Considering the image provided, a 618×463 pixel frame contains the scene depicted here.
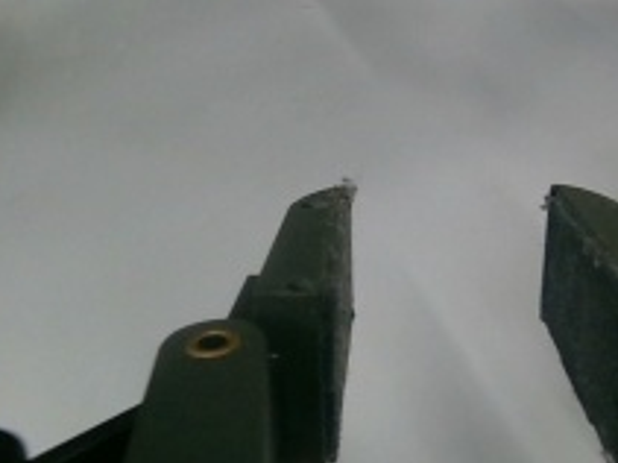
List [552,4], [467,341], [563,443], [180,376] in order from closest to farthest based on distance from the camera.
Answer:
[180,376] < [563,443] < [467,341] < [552,4]

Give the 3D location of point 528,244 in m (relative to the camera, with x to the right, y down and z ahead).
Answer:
(0.062, 0.004, 0.174)

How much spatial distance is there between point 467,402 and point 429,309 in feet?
0.09

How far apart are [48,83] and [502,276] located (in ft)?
0.72

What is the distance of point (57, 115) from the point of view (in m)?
0.28

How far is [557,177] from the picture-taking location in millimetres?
182

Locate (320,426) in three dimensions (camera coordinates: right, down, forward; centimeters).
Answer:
(0.2, 2.3, 7.8)

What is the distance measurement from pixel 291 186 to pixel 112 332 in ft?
0.23

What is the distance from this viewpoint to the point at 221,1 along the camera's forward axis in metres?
0.28

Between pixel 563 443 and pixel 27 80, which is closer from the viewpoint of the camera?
pixel 563 443

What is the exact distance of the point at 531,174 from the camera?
18.5cm

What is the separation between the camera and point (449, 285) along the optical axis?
0.576 feet

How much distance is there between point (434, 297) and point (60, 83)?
199mm

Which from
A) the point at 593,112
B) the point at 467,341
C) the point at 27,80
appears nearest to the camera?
the point at 467,341

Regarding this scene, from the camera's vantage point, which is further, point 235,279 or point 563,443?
point 235,279

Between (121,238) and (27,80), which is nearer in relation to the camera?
(121,238)

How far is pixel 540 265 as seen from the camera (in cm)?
16.9

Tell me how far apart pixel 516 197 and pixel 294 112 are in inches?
3.53

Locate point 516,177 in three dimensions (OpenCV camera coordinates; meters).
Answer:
(0.063, -0.016, 0.186)

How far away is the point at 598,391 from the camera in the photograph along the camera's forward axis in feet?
0.25

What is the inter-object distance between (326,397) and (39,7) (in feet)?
1.03

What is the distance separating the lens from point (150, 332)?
0.20m

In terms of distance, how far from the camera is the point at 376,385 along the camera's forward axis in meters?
0.17
